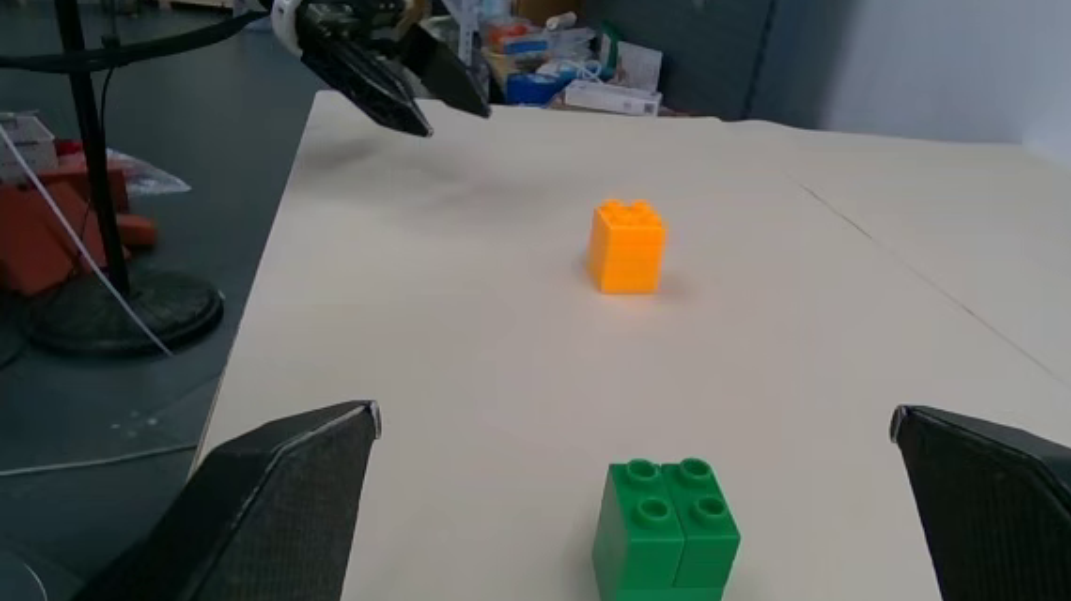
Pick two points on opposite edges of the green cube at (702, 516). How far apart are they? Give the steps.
Physical size ≈ 3.6 cm
Edges: (696, 460), (710, 586)
Size in the image = sqrt((710 - 696)^2 + (586 - 460)^2) = 127 px
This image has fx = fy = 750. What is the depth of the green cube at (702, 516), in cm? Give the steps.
Depth = focal length * physical size / size in the image = 750 * 3.6 / 127 = 21.3 cm
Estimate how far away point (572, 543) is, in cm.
23.8
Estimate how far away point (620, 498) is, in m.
0.203
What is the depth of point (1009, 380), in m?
0.376
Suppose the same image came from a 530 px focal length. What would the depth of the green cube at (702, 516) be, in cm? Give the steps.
Depth = focal length * physical size / size in the image = 530 * 3.6 / 127 = 15.0 cm
